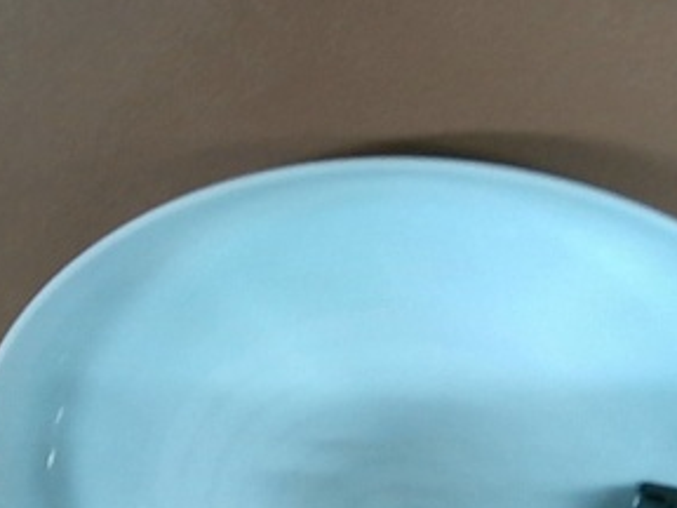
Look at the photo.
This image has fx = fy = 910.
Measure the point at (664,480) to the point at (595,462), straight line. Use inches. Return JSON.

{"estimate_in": 0.5}

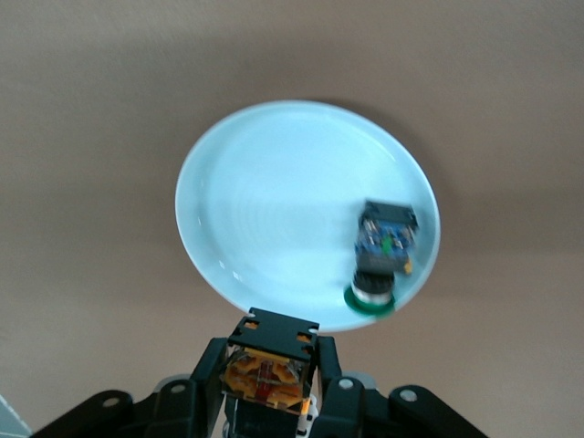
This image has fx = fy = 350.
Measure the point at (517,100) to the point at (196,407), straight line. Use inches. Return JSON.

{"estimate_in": 8.5}

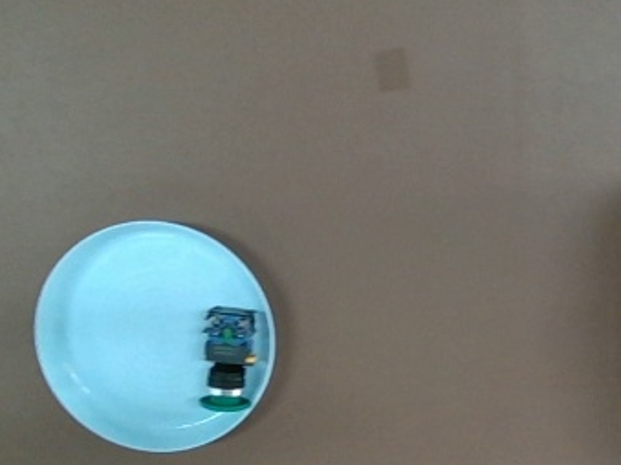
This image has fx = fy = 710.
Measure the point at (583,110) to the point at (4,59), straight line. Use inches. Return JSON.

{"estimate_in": 17.3}

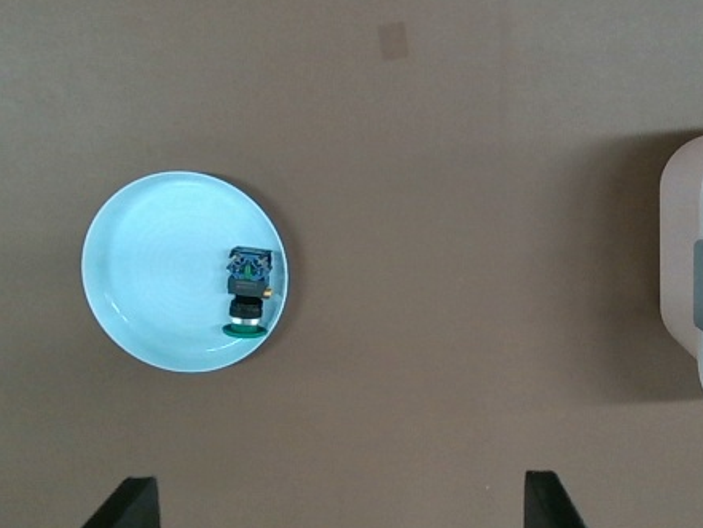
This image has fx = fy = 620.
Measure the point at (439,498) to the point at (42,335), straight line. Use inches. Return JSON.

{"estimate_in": 16.3}

